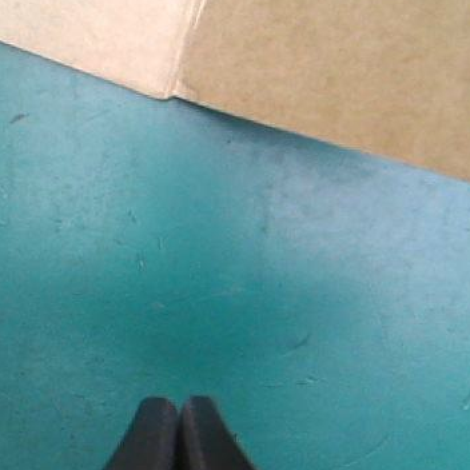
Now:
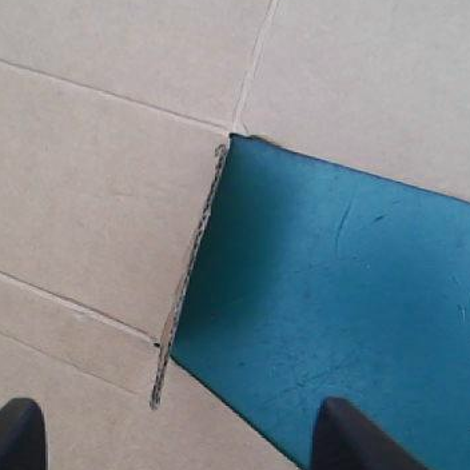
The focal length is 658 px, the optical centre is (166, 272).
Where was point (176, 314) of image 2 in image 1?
out of view
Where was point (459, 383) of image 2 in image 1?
[139, 368]
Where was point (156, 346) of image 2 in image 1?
out of view
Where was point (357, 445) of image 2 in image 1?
on the gripper
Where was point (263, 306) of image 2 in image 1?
out of view
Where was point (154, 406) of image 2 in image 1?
out of view
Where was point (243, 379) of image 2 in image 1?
out of view
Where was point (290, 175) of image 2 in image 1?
out of view
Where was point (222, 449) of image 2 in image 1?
out of view
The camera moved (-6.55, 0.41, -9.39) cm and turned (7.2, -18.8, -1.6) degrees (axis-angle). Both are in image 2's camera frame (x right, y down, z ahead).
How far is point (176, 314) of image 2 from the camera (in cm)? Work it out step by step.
Same point in image 1: out of view, so can't triangulate
Depth ≈ 29.4 cm
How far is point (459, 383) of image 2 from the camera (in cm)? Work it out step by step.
Same point in image 1: (139, 368)
Lens distortion: small
With the camera's turn undone = (139, 368) rotated by (-7.2, 18.8, 1.6) degrees = (359, 463)
Parallax in x = 359 - 459 = -100 px
Pixels from centre = 359 - 166 = 193 px
Depth = (focal length * move right - pixels from centre * move ahead) / parallax = (658 * (-6.55) - 193 * (-9.39)) / (-100) = (-4309.9 - (-1812.27)) / (-100) = -2497.63 / (-100) = 25.0 cm
